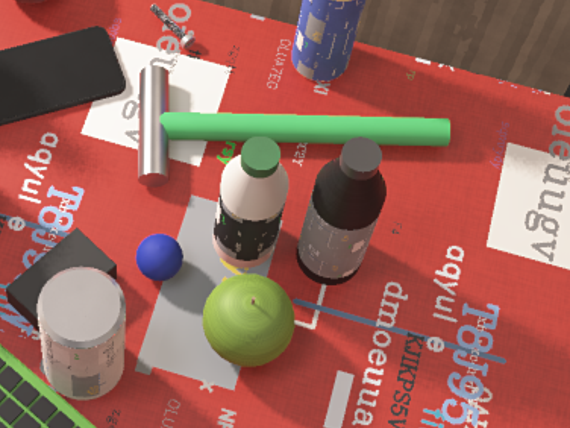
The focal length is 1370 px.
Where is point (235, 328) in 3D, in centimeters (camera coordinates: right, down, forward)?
(-3.9, 9.0, 108.1)

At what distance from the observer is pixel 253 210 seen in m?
1.080

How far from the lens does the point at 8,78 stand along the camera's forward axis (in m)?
1.225

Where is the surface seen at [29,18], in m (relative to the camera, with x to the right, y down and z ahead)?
(-0.239, -0.183, 1.266)

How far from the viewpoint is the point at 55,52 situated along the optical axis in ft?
4.077

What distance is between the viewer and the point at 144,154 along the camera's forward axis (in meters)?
1.187

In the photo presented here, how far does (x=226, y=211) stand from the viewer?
1.103m

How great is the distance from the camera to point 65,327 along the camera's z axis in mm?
1002

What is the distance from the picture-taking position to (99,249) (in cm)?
113.5

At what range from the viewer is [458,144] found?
1.255 meters

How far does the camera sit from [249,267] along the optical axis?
3.857ft
